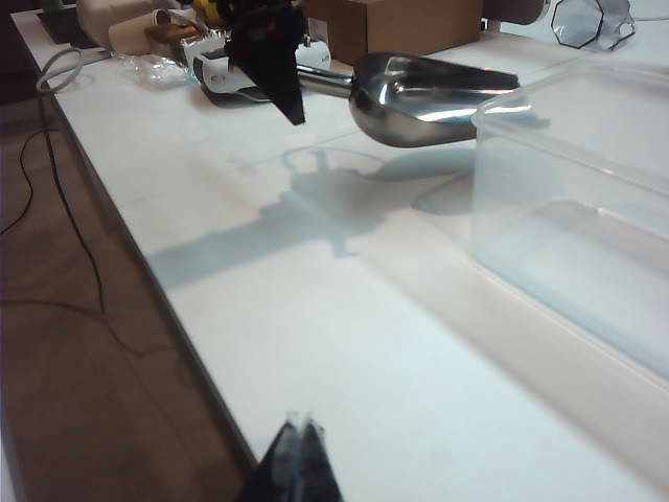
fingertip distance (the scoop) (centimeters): 32.0
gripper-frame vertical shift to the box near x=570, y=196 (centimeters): down by 3.4
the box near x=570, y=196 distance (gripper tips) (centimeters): 23.3
